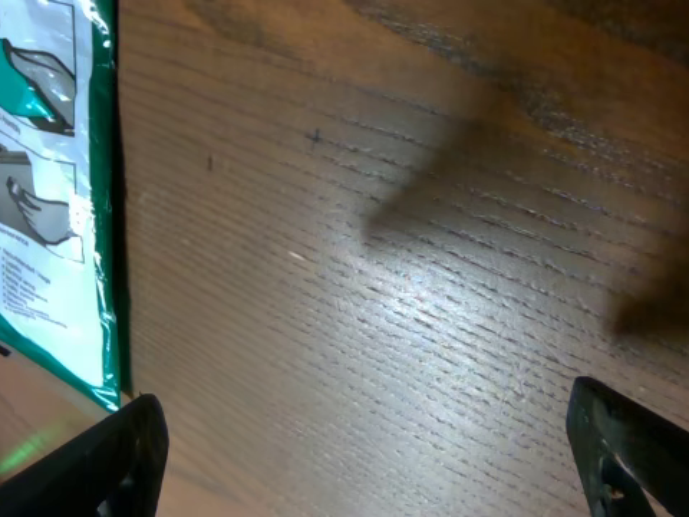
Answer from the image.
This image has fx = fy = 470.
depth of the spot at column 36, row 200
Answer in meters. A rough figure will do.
0.16m
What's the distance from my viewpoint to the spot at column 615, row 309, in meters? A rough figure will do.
0.10m
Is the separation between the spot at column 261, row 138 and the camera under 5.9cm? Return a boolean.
false
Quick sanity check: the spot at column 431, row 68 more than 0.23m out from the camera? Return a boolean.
false
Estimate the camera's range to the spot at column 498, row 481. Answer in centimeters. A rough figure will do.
13cm
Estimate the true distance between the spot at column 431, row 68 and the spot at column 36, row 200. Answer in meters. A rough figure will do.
0.14m
